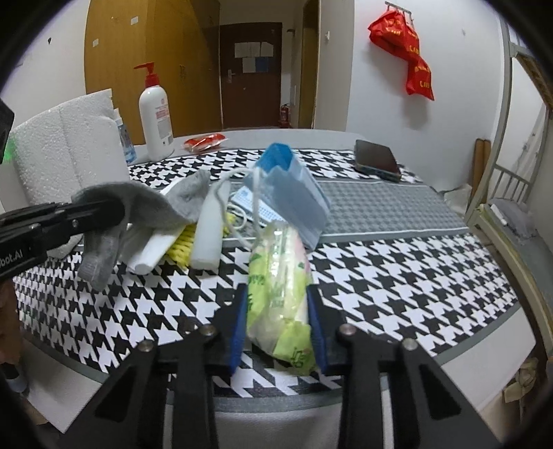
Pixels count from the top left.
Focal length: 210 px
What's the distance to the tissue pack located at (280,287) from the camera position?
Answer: 10.7 centimetres
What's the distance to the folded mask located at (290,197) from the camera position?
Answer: 12.9 centimetres
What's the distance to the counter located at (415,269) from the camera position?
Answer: 15.3 centimetres
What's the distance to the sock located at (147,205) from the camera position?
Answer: 12.7 centimetres
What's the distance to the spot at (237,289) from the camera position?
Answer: 10.9 centimetres
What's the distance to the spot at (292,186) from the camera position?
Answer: 12.4 centimetres
